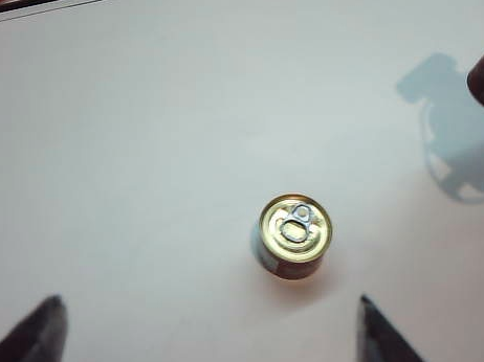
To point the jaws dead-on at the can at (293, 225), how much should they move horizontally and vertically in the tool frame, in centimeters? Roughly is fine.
right: 3, down: 14

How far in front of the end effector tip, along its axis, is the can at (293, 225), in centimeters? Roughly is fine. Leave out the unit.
19

